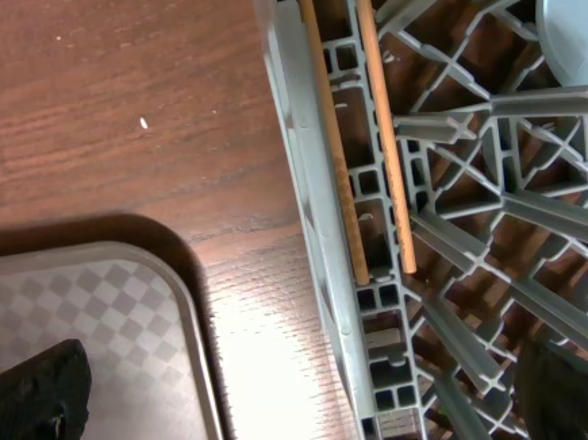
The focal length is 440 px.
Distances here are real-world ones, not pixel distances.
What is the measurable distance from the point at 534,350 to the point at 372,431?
0.379ft

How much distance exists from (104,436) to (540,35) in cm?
33.9

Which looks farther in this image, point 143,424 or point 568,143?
point 143,424

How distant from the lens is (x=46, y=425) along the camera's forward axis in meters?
0.083

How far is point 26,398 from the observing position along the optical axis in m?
0.075

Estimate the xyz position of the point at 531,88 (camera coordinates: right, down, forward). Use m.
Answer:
(0.128, -0.071, 0.234)

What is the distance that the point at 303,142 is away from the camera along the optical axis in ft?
0.494

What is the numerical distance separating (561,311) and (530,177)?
73mm

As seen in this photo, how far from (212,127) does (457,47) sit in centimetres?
13.7

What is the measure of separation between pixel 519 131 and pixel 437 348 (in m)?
0.138

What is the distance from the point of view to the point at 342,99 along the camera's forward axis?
240 mm

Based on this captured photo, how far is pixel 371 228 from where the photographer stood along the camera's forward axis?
0.257 metres

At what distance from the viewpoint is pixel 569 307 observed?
215mm

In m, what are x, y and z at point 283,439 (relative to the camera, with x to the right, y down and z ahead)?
(-0.007, 0.147, 0.294)

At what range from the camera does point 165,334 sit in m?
0.273

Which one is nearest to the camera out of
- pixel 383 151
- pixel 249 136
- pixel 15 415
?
pixel 15 415

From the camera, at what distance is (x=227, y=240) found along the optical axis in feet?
0.867

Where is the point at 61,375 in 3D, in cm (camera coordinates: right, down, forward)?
(-4.5, 3.0, 8.5)

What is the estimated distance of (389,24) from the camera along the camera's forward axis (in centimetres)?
20.9

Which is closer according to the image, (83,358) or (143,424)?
(83,358)

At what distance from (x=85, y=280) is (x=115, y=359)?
0.180 feet

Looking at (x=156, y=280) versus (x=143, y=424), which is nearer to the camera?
(x=156, y=280)

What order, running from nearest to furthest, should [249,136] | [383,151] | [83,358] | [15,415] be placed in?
[15,415] → [83,358] → [383,151] → [249,136]
